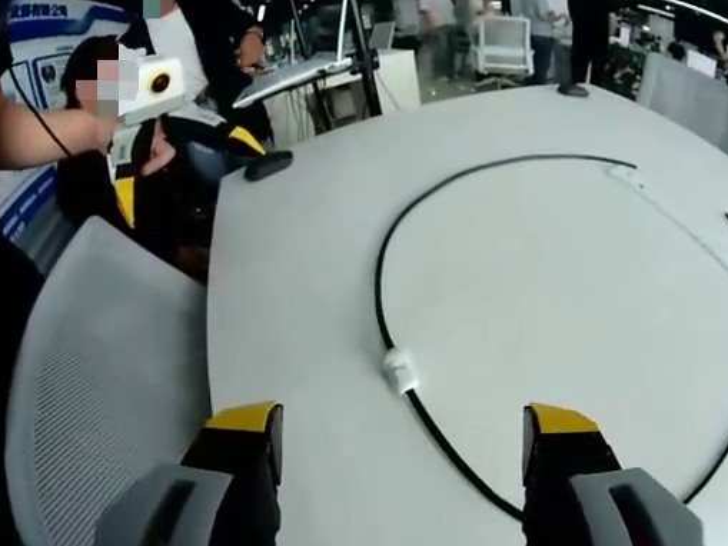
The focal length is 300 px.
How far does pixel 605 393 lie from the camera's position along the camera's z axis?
6.17 inches

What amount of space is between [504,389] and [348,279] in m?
0.17

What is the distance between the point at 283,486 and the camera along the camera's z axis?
0.17 meters

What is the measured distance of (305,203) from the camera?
41.6 cm

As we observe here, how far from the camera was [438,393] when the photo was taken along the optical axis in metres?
0.20

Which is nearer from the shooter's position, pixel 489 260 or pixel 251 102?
pixel 489 260

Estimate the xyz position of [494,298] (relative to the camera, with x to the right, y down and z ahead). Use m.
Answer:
(0.111, 0.022, 0.243)

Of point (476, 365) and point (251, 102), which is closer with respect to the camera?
point (476, 365)

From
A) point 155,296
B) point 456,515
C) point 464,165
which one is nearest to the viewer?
point 456,515

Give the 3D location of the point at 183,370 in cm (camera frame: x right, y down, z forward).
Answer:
(-20.7, 11.2, 28.8)

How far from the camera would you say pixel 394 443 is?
0.596 ft

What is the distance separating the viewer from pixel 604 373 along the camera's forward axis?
6.57 inches

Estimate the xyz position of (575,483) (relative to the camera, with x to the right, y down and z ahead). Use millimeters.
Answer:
(49, 53, 46)

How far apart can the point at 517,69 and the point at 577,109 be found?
2141 millimetres

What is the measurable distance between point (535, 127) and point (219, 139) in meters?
0.54

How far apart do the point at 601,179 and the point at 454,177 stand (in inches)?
8.91

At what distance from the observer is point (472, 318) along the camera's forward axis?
235 millimetres

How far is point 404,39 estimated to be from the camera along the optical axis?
127.38 inches

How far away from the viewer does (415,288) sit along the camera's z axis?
0.889 ft

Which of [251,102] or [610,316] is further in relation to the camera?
[251,102]

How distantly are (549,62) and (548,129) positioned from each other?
2.52 metres

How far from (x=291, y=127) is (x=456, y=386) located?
1846 millimetres

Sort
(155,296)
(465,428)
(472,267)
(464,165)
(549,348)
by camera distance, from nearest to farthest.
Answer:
1. (465,428)
2. (549,348)
3. (472,267)
4. (155,296)
5. (464,165)
